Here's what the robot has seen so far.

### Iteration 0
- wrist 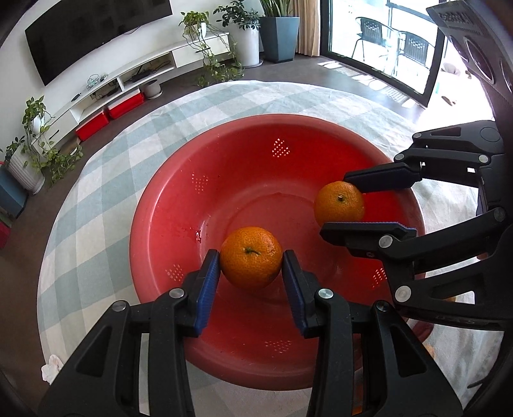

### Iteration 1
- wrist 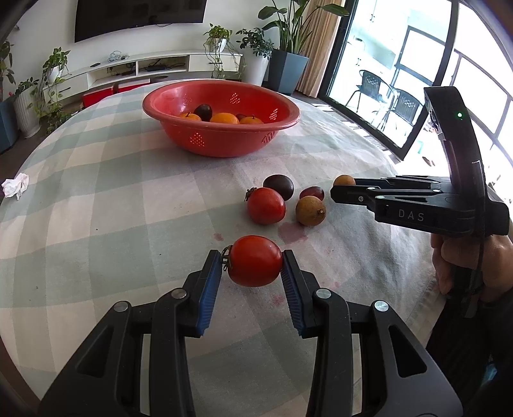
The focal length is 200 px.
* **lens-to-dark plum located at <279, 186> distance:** 18 centimetres.
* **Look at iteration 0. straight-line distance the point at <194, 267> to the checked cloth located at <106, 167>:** 24 centimetres.
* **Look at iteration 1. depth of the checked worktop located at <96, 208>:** 14 centimetres.
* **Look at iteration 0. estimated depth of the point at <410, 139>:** 22 centimetres.
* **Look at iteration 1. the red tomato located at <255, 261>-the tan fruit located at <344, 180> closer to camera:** The red tomato.
